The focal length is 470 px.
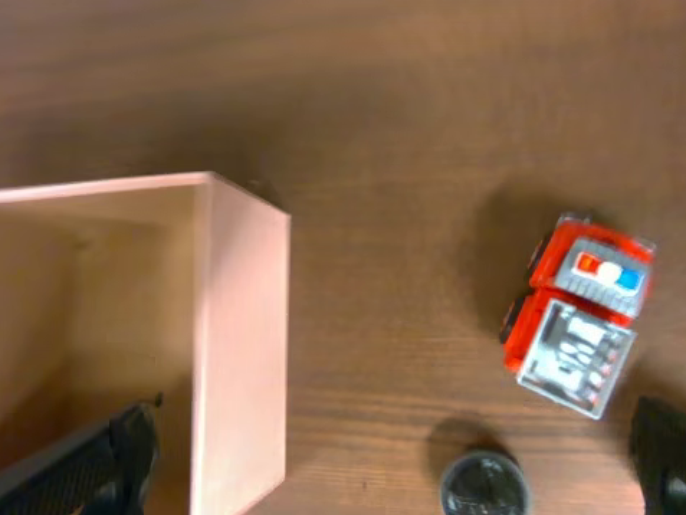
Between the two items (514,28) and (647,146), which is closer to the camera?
(647,146)

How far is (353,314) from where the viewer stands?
318mm

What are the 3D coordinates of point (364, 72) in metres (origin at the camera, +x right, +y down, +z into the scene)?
(0.016, -0.134, 0.338)

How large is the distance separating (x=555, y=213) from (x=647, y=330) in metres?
0.088

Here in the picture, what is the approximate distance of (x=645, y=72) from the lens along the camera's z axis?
0.279 m

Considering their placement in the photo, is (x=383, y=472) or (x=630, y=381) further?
(x=383, y=472)

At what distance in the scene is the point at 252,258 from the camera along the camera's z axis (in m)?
0.286

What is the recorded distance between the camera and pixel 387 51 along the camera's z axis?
0.335 metres

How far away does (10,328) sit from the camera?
337mm

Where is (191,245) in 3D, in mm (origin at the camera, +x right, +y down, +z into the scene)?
(-113, -9, 362)

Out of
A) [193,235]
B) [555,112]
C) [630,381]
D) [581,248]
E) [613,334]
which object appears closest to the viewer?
[613,334]

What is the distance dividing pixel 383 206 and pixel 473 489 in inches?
7.27

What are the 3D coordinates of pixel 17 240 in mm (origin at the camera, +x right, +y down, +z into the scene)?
(-228, -12, 346)

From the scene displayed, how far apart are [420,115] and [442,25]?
0.068m

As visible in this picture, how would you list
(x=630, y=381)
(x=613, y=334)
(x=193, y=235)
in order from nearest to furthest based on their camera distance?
1. (x=613, y=334)
2. (x=630, y=381)
3. (x=193, y=235)

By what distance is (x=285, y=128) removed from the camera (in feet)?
1.155

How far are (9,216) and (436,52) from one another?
313 millimetres

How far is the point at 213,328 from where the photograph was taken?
0.788 ft

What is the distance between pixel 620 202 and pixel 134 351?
1.172 feet

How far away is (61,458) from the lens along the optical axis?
0.073m

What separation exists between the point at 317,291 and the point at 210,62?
206 mm

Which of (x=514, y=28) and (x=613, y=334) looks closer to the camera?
(x=613, y=334)

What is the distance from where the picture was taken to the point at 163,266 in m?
0.368
